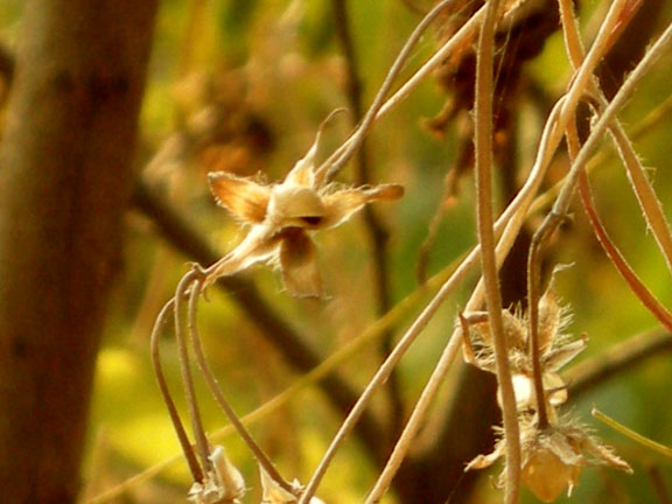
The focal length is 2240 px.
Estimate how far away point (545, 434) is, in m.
0.231
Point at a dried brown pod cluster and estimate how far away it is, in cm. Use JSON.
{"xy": [538, 429], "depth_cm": 23.1}
